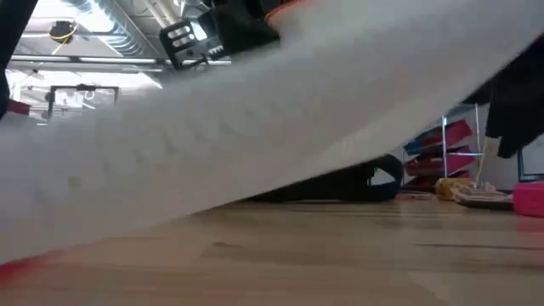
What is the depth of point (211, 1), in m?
0.280
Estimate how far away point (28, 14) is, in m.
0.398
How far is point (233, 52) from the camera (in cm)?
27.1
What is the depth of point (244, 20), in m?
0.240
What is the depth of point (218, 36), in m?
0.274
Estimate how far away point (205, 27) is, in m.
0.377
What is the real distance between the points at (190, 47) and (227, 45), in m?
0.039
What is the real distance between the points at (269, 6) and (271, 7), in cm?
0.3
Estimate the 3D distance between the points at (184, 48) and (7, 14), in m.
0.299
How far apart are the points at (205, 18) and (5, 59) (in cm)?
29.2
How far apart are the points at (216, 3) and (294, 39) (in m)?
0.084
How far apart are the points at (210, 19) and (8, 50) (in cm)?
29.2
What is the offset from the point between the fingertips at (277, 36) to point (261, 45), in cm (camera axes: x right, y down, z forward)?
-1.3, -0.1, 2.1
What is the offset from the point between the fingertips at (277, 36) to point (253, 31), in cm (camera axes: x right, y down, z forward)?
-1.9, -1.1, 1.7
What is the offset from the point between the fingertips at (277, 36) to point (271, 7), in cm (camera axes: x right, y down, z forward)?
-0.5, -3.8, 2.9
